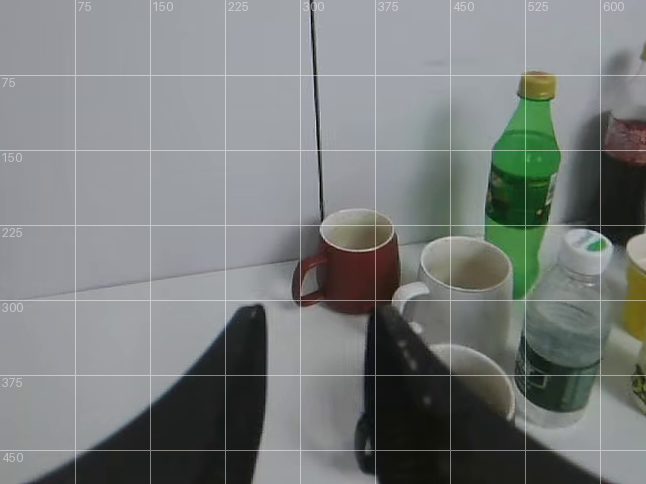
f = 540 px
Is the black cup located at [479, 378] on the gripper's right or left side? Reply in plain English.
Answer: Hmm, right.
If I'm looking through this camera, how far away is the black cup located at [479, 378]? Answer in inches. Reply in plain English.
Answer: Maybe 16.4 inches.
